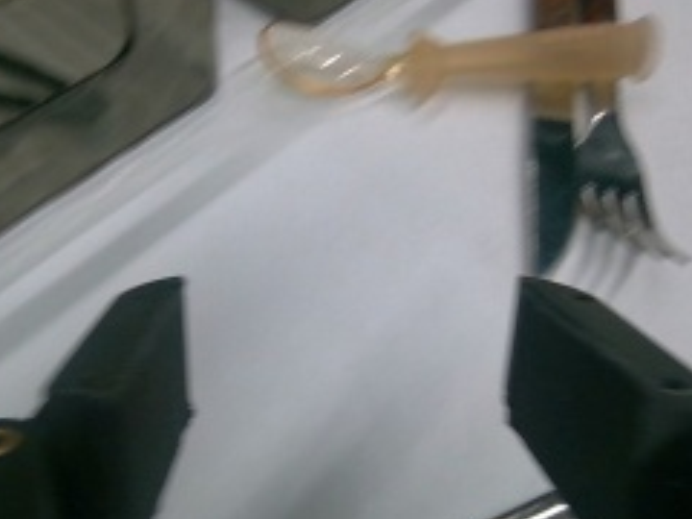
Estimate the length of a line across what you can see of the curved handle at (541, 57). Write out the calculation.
True span ~ 8.2 cm
Edge pixels: (398, 70), (654, 47)
Span in pixels = sqrt((654 - 398)**2 + (70 - 47)**2) = 257 px
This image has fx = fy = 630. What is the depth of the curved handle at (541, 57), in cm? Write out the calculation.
Depth = focal length * true span / span in pixels = 630 * 8.2 / 257 = 20.1 cm
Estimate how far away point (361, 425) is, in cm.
15.0
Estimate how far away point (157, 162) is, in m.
0.190
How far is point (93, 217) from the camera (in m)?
0.178
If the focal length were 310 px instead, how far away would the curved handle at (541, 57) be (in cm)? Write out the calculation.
Depth = focal length * true span / span in pixels = 310 * 8.2 / 257 = 9.9 cm
